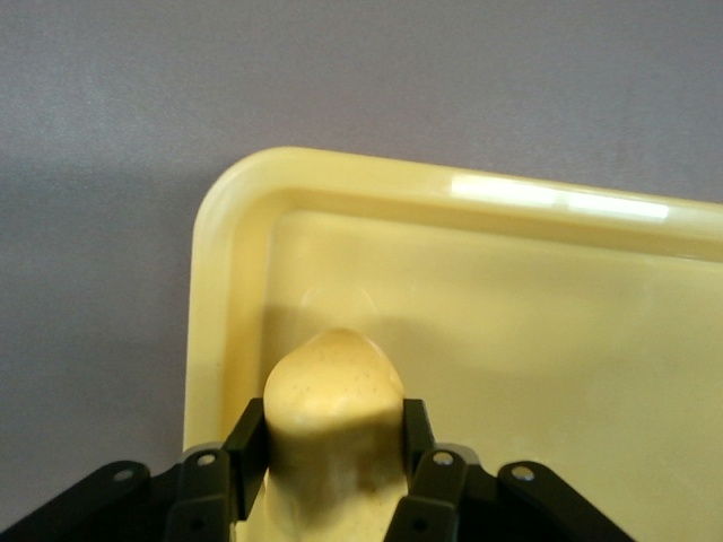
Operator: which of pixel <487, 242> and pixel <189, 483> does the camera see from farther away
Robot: Pixel <487, 242>, it's more distant.
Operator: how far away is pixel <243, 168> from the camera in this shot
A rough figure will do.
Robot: Somewhere near 7 in.
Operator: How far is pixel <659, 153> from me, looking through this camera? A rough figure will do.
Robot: About 8 in.
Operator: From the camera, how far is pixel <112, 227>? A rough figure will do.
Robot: The camera is 8 in from pixel <112, 227>.
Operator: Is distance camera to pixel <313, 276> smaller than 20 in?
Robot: yes
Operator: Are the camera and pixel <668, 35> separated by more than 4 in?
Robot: yes
